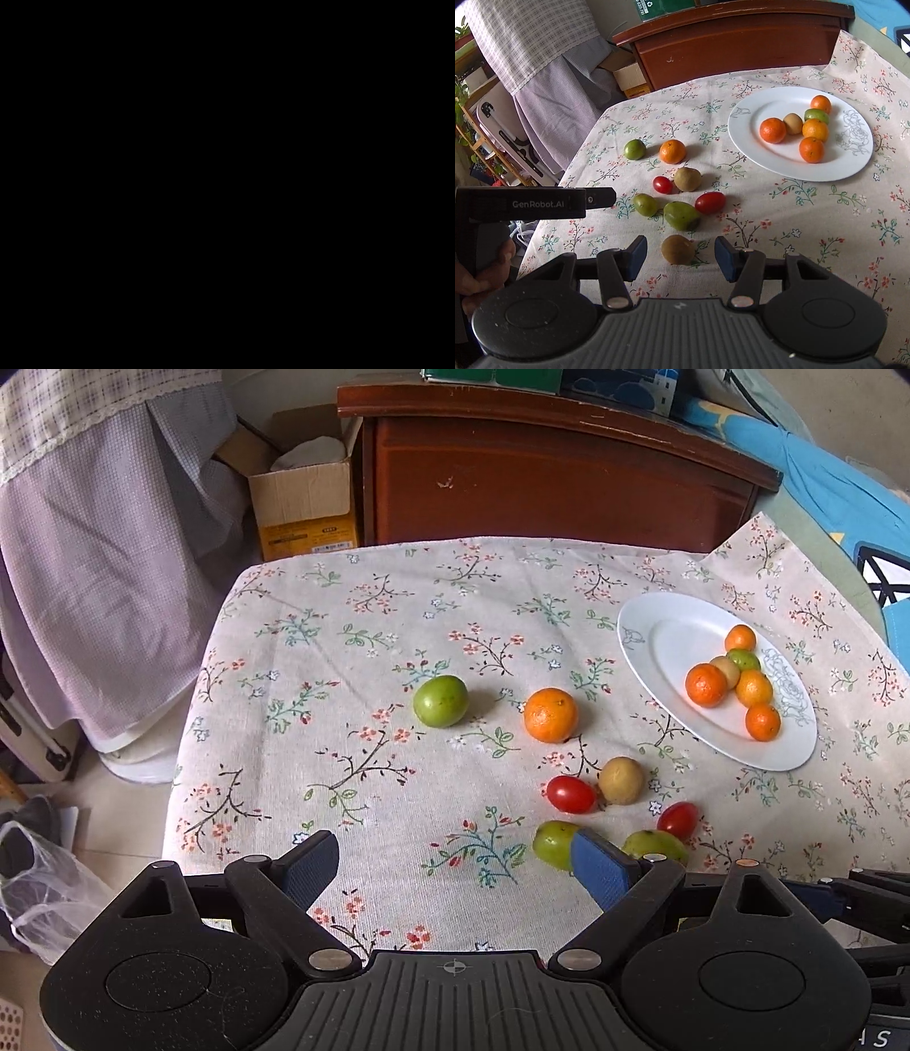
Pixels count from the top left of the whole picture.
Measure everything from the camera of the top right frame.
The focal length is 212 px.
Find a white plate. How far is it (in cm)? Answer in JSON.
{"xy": [745, 125], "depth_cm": 26.4}
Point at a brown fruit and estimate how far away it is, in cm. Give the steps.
Pixel: (687, 179)
Opposite edges: (674, 179), (702, 179)
Span in the image = 702 - 674 = 28 px
Real span: about 3.1 cm
Depth = focal length * real span / span in the image = 212 * 3.1 / 28 = 23.5 cm
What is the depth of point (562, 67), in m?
0.455
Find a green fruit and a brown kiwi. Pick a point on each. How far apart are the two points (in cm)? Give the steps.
Green fruit: at (634, 149), depth: about 29.4 cm
Brown kiwi: at (677, 249), depth: about 17.0 cm
Difference across the image: about 12.4 cm
Depth difference = 29.4 - 17.0 = 12.4 cm
Straight-line distance = sqrt(difference across the image^2 + depth difference^2) = sqrt(12.4^2 + 12.4^2) = 17.5 cm
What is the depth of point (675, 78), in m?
0.412
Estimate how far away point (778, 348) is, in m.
0.037
